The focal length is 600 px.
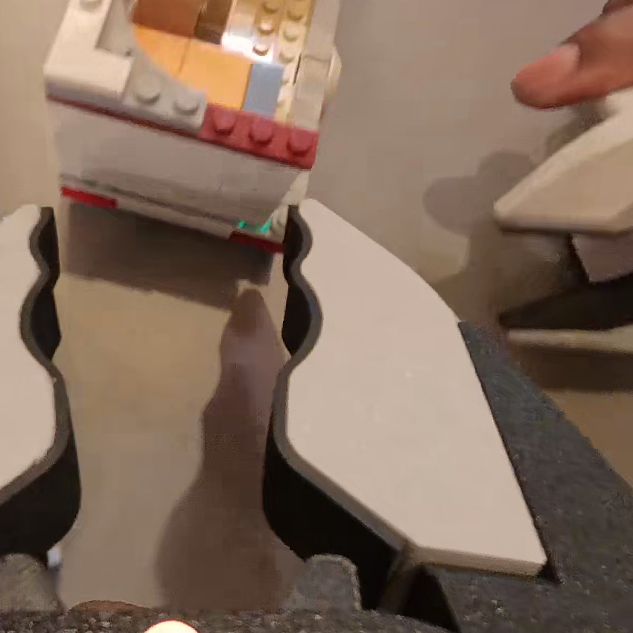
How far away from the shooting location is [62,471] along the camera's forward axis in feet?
0.229

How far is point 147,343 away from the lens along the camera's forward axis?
0.162 metres

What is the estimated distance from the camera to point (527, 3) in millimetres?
239

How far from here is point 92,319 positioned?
0.158m

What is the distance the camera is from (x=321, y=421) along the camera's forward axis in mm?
80

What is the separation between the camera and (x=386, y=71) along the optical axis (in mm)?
211

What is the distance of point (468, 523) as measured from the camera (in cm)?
7.3

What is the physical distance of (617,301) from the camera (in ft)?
0.579

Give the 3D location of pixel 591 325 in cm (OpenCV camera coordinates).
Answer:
(6.5, 0.0, 17.5)

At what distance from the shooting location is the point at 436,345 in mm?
95
